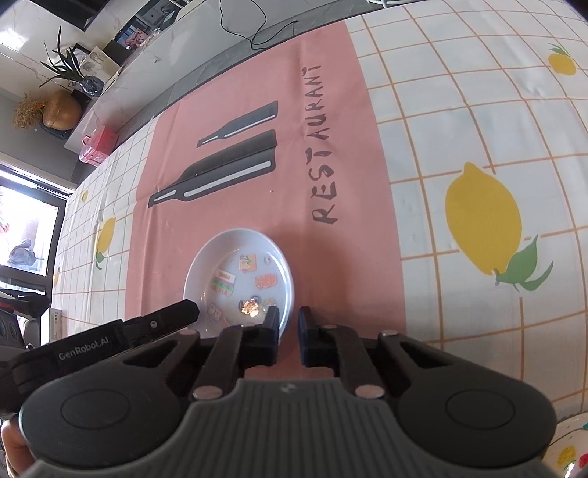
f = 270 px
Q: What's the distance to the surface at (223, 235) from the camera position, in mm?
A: 192 millimetres
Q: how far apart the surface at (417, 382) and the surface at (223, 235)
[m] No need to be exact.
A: 0.16 metres
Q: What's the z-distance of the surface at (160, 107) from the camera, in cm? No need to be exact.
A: 124 centimetres
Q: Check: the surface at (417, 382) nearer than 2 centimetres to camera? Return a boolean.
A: False
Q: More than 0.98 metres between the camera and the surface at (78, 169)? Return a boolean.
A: True
